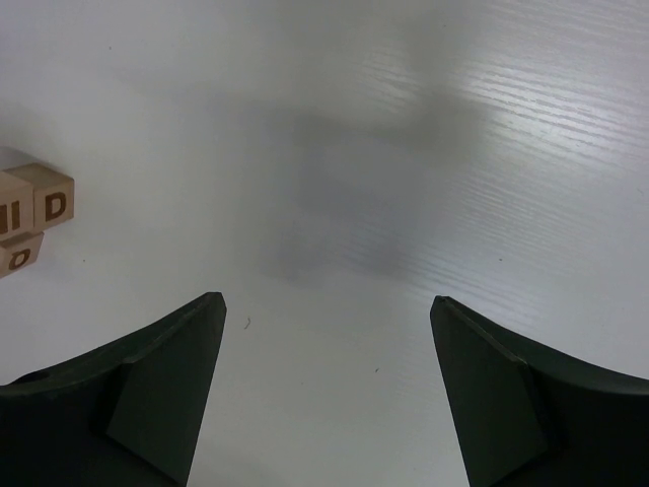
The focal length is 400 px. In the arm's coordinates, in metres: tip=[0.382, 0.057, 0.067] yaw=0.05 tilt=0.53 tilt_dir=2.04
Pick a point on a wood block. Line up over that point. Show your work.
Wood block: pixel (16, 192)
Where the gripper would land: (359, 234)
Offset right in the picture ≈ -0.185 m
Offset up in the picture ≈ 0.023 m
Picture right, in the arm's axes = (cos(yaw), sin(yaw)) = (cos(0.05), sin(0.05)) = (0.999, 0.050)
Picture up, in the arm's axes = (-sin(yaw), cos(yaw)) = (-0.050, 0.999)
Move = offset right · picture right + offset up · picture up = -0.185 · (0.999, 0.050) + 0.023 · (-0.050, 0.999) = (-0.186, 0.014) m
Goal = tip + move = (0.382, 0.057) + (-0.186, 0.014) = (0.196, 0.071) m
Distance to move = √((-0.186)² + 0.014²) = 0.187 m
Lined up before the move (within 0.02 m)? 0.187 ≥ 0.02, so no
